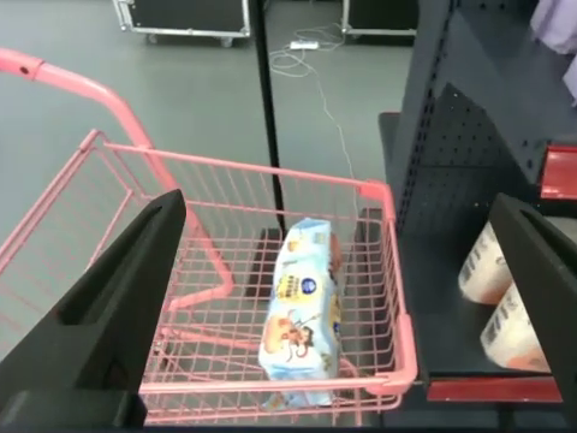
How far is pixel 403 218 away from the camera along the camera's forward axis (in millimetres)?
726

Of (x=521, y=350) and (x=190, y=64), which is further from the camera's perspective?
(x=190, y=64)

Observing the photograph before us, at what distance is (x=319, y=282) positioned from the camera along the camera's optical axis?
47.3 cm

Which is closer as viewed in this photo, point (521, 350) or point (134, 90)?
point (521, 350)

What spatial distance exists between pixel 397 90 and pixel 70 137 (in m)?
1.54

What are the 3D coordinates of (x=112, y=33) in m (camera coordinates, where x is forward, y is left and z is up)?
(2.485, 1.058, 1.106)

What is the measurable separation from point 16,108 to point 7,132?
0.611 ft

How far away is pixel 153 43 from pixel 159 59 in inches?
7.46

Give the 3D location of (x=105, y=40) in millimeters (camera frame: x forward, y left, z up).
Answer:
(2419, 1071, 1033)

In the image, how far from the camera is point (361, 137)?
1.77 metres

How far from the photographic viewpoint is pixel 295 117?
1.86 m

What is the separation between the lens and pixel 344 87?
202.0 cm

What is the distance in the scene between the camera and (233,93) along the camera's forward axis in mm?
2069

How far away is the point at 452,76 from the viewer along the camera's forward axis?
48.2 cm

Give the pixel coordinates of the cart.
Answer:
[227, 175]

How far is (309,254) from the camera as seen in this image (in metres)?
0.50

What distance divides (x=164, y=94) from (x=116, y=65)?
1.356 ft

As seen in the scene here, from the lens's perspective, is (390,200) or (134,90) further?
(134,90)
